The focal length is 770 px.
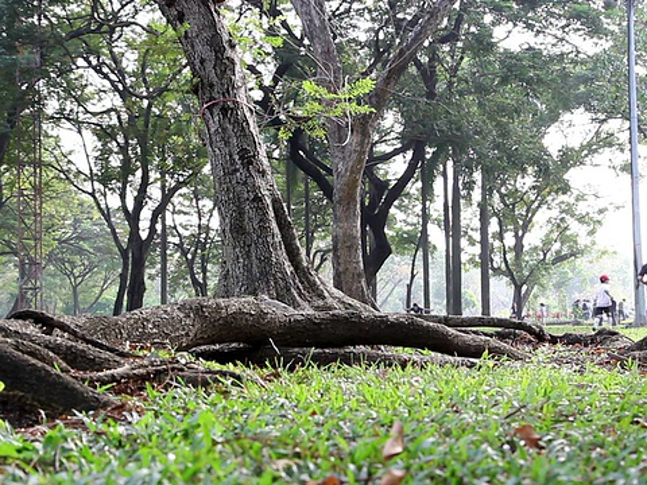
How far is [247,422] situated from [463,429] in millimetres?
731

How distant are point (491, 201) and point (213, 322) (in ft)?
86.8

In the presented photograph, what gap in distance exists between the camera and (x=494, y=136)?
2089cm

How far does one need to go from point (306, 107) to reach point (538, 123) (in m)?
22.8

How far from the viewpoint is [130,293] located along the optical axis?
71.3ft

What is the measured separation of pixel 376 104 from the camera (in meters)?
11.9

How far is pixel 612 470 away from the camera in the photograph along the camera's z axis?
204cm

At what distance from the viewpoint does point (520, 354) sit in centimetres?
678

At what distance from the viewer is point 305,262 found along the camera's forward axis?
25.0ft

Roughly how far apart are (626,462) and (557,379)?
2.15m

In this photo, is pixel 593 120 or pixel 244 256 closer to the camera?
pixel 244 256

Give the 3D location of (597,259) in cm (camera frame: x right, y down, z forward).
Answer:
(1367, 84, 3828)

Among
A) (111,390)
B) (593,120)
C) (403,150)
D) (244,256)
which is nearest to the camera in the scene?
(111,390)

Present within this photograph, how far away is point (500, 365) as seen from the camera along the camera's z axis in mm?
5881

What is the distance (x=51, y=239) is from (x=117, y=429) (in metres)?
33.0

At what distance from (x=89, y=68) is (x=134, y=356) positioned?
62.9 ft

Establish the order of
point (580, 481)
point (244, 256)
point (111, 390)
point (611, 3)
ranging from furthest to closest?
point (611, 3)
point (244, 256)
point (111, 390)
point (580, 481)

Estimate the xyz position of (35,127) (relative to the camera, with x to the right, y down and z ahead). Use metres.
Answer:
(-7.83, -3.14, 21.02)

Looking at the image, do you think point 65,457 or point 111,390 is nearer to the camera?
point 65,457

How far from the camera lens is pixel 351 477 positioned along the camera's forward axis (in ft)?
6.17

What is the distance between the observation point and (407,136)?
21.6m

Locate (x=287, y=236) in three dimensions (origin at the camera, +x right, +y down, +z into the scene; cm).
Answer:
(-35, -6, 747)

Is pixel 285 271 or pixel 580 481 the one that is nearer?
pixel 580 481
